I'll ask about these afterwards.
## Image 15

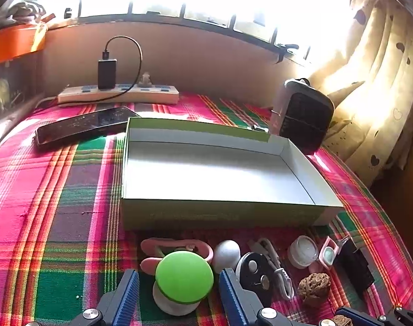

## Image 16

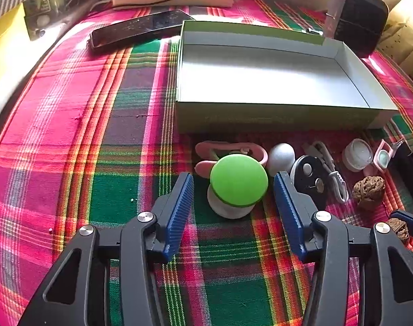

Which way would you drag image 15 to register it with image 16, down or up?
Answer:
up
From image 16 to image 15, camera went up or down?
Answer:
up
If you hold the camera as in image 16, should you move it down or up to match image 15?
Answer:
up
